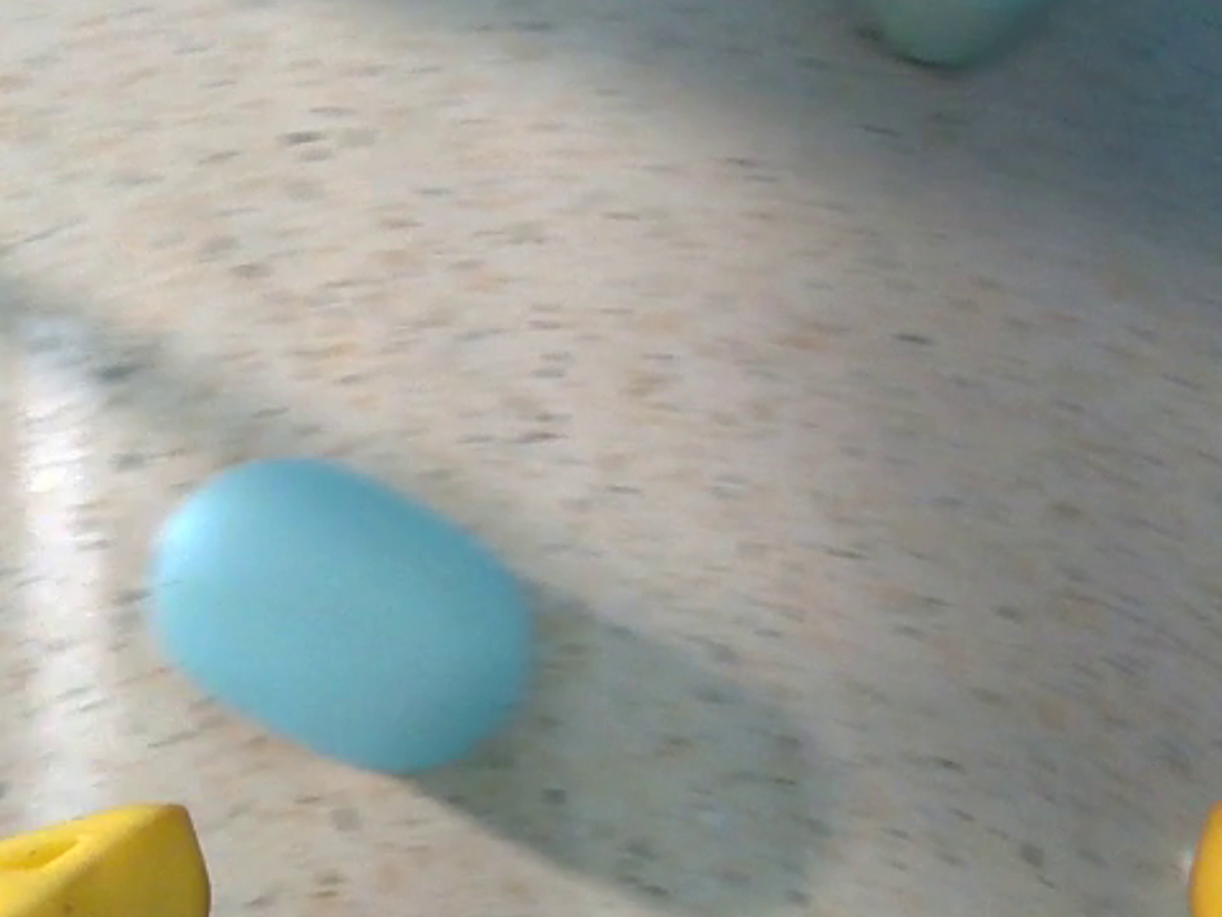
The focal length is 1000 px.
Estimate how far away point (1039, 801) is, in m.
0.19
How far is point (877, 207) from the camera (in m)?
0.21
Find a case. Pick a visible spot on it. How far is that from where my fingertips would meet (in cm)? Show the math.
Where the fingertips would meet: at (695, 854), depth: about 9.3 cm
Case: at (339, 607), depth: about 14.6 cm
Ahead = object depth - fingertip depth = 14.6 - 9.3 = 5.3 cm
Right of the fingertips: about -5.2 cm
Down from the fingertips: about -1.6 cm
Straight-line distance = sqrt(ahead^2 + right^2 + down^2) = sqrt(5.3^2 + (-5.2)^2 + (-1.6)^2) = 7.6 cm
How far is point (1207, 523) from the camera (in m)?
0.21
